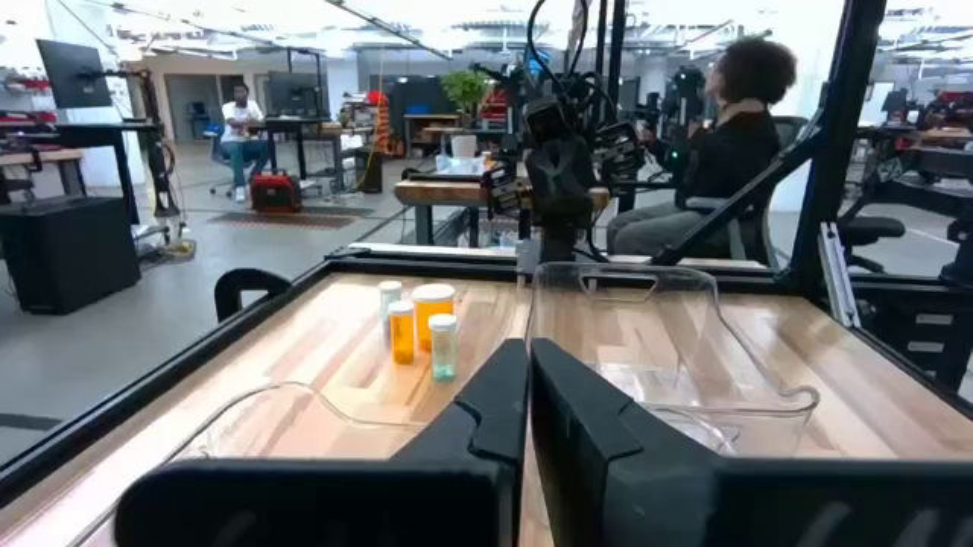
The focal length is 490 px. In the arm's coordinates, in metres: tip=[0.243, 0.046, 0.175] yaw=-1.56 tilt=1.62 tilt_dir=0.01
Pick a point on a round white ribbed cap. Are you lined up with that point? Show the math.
Round white ribbed cap: pixel (400, 309)
Spot straight below the gripper: below the image
Gap right in the image ~ -0.102 m
Gap up in the image ~ 0.371 m
Image right, in the arm's axes = (cos(yaw), sin(yaw)) = (cos(-1.56), sin(-1.56)) = (0.011, -1.000)
Image up, in the arm's axes = (-sin(yaw), cos(yaw)) = (1.000, 0.011)
Move = gap right * image right + gap up * image up = -0.102 * (0.011, -1.000) + 0.371 * (1.000, 0.011) = (0.370, 0.106) m
New position = tip + move = (0.243, 0.046) + (0.370, 0.106) = (0.613, 0.152) m
Distance to move = sqrt(0.370**2 + 0.106**2) = 0.385 m
Lined up (within 0.02 m)? 0.385 >= 0.02, so no
